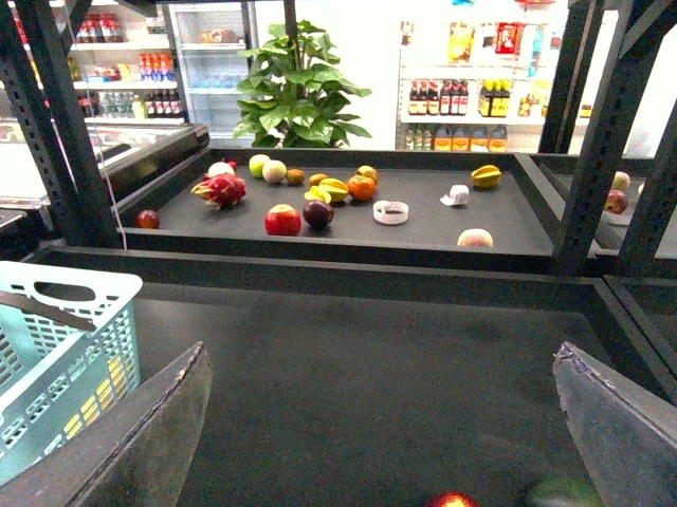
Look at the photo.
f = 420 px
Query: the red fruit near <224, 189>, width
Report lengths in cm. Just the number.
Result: 9
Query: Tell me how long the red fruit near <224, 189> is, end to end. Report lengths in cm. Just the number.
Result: 13
